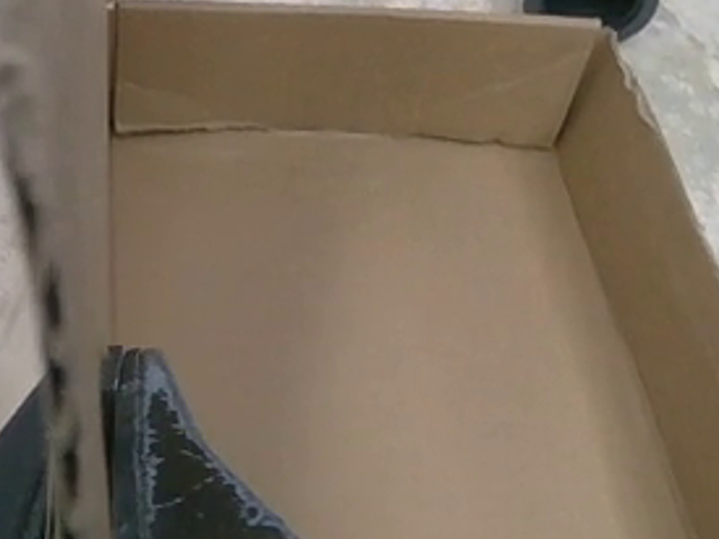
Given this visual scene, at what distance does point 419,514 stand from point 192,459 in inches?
10.65

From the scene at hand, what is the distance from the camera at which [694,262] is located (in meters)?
0.383

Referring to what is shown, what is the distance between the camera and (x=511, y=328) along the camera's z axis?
418 mm

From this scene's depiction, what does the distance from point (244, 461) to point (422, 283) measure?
98 millimetres

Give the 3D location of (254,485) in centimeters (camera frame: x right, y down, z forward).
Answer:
(-3.5, 6.8, 36.5)

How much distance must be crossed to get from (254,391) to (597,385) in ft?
0.390

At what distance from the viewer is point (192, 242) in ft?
1.347

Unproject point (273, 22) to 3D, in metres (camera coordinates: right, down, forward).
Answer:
(-0.032, -0.089, 0.400)

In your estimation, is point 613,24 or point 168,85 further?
point 613,24

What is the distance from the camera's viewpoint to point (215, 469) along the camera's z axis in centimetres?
10.8

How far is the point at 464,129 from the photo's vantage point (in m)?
0.456

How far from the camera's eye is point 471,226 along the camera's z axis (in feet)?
1.446

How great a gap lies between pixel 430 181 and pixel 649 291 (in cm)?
9.2

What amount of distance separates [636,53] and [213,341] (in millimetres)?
248

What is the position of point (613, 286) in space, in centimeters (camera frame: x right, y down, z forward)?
(8.8, 0.5, 42.8)

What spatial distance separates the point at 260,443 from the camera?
1.223ft

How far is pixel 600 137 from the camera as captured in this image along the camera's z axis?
433 millimetres

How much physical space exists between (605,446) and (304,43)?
17.3 centimetres

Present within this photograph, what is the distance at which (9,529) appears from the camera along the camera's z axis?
0.295 feet
